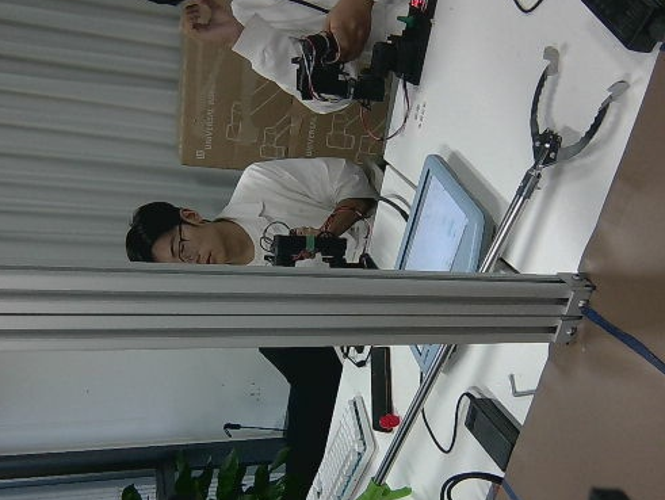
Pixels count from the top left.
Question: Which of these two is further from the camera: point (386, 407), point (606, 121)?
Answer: Point (386, 407).

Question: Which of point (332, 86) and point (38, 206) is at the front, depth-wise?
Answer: Point (332, 86).

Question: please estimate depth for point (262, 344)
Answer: 50.2 centimetres.

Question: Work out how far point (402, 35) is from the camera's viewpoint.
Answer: 112.2 centimetres.

